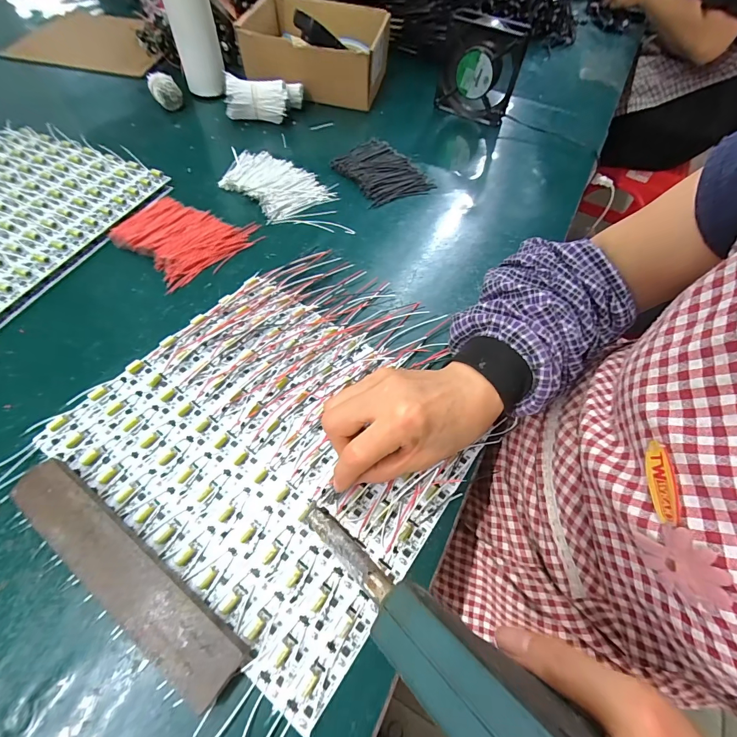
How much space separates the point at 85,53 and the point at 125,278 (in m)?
0.703

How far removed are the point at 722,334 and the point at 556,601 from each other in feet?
0.814

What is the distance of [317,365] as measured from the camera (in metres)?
0.334

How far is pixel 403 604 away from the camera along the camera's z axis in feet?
0.510

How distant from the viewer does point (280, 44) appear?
0.574 meters

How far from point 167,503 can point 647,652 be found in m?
0.333

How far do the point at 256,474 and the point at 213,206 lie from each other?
371 millimetres

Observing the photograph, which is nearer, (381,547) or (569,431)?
(381,547)

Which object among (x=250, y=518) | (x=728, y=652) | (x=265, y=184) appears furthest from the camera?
(x=265, y=184)

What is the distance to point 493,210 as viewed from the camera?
19.16 inches

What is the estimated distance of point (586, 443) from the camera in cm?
24.7

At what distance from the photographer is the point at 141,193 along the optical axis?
457 millimetres

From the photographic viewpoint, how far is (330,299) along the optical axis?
0.385m

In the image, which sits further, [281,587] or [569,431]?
[569,431]

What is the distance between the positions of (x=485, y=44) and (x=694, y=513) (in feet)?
2.190

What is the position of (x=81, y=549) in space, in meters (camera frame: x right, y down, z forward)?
(-0.186, 0.118, 0.234)

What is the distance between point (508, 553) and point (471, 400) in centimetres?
18.3

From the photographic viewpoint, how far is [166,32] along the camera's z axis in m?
0.627

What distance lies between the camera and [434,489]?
0.933 ft

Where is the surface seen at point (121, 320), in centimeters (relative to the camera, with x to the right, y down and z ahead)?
(-24.8, -4.8, 36.2)

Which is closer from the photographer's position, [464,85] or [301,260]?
[301,260]

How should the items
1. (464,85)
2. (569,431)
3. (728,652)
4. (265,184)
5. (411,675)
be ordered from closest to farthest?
(411,675)
(728,652)
(569,431)
(265,184)
(464,85)

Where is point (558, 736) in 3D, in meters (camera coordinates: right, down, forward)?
(0.058, 0.112, 0.110)
